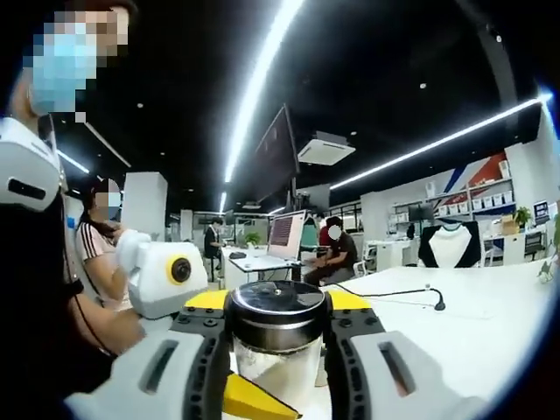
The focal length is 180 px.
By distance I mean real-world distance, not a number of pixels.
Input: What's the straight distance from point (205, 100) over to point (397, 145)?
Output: 3.75 metres
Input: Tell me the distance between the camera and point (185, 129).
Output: 2.74 metres
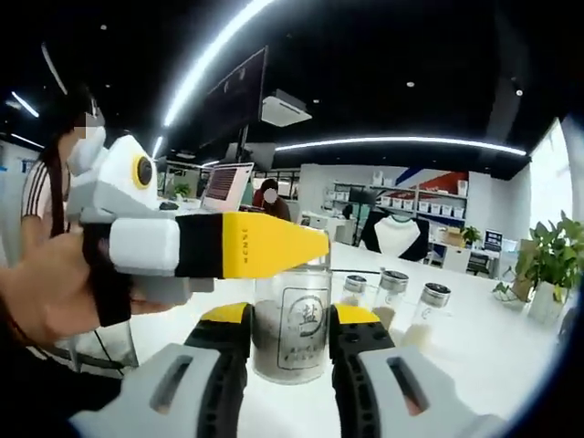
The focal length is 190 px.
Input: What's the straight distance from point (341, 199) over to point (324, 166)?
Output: 1.26 metres
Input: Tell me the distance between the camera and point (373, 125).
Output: 3.34 metres
